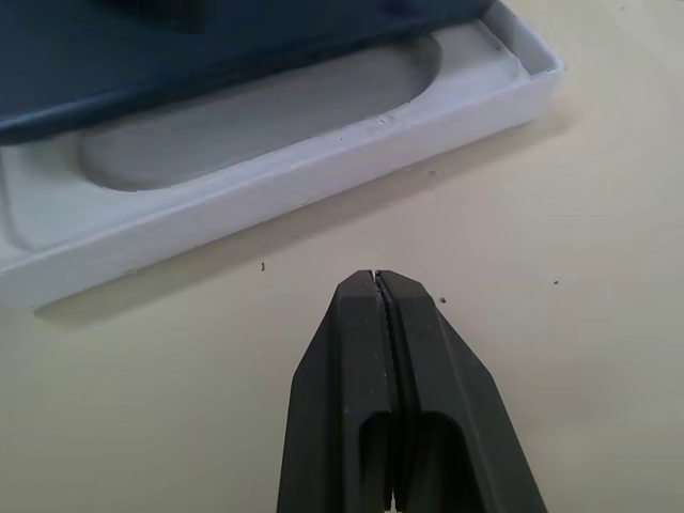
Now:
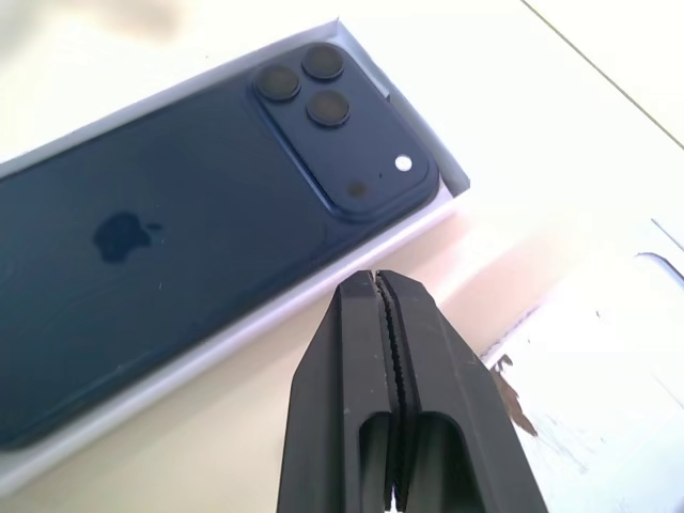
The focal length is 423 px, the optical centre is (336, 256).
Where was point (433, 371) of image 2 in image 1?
on the gripper
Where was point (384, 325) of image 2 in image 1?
on the gripper
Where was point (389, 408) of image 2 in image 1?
on the gripper
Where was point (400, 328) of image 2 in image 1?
on the gripper
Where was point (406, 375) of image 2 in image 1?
on the gripper
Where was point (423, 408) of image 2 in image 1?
on the gripper
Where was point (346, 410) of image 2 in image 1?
on the gripper
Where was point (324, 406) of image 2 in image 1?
on the gripper
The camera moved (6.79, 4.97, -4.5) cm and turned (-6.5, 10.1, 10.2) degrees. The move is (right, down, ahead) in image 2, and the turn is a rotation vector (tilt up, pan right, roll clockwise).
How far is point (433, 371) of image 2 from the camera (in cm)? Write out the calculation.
Same point in image 1: it moves with the camera, so can't triangulate
Estimated depth ~ 6.3 cm
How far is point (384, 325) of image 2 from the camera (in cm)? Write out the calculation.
Same point in image 1: it moves with the camera, so can't triangulate
Estimated depth ~ 7.5 cm
